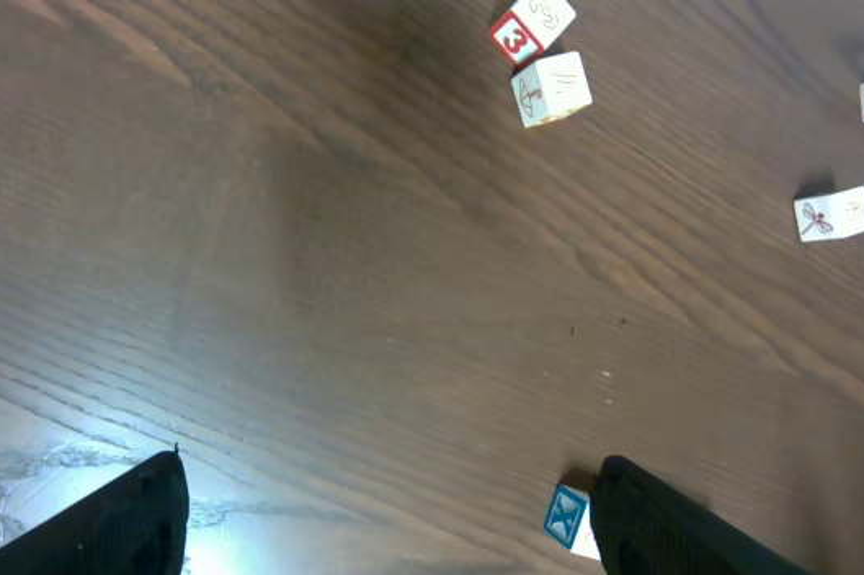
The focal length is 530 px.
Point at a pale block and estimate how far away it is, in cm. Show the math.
Pixel: (832, 214)
Opposite edges: (829, 195), (837, 237)
Size in pixels = √((837 - 829)² + (237 - 195)²) = 43 px
Physical size ≈ 2.9 cm
Depth = focal length × physical size / size in pixels = 530 × 2.9 / 43 = 35.7 cm
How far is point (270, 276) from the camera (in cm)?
28.0
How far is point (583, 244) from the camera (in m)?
0.331
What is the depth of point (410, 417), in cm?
30.1
